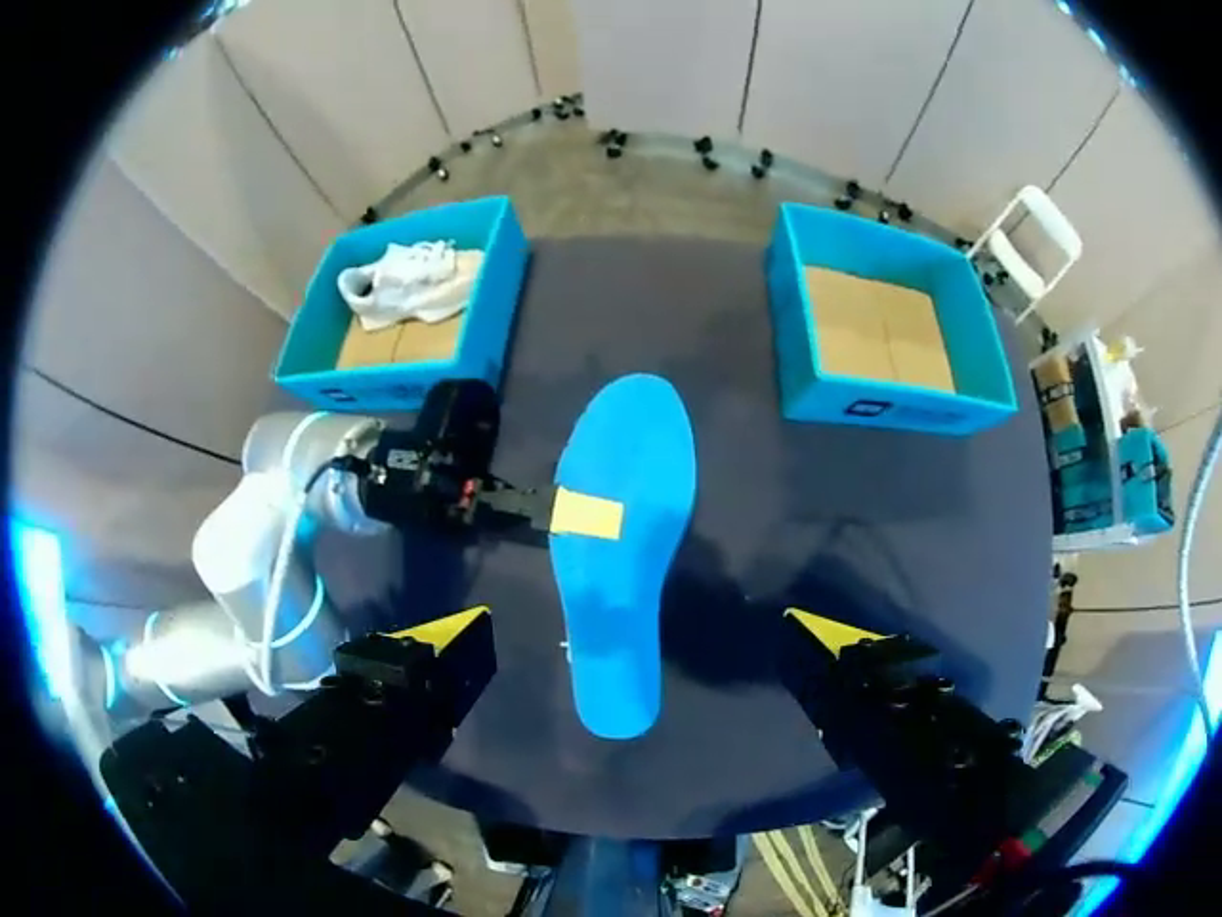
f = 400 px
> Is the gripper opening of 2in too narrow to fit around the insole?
Yes.
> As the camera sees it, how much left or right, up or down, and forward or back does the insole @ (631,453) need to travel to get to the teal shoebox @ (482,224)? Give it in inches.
9.7in left / 15.1in up / 10.6in forward.
